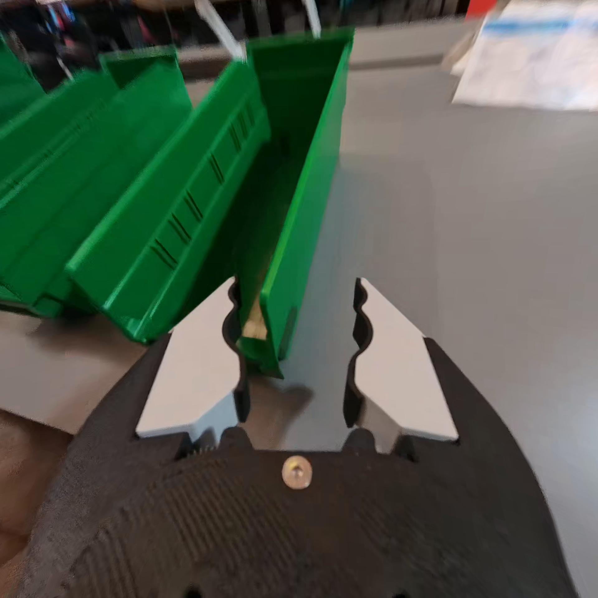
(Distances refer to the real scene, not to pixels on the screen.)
[INFO] est. distance pixel <583, 90> to pixel <266, 55>: 0.37 m
[INFO] pixel <568, 450> depth beyond pixel <65, 532>: 0.09 m
[INFO] pixel <438, 324> depth value: 0.18 m
[INFO] pixel <53, 225> camera range: 0.18 m
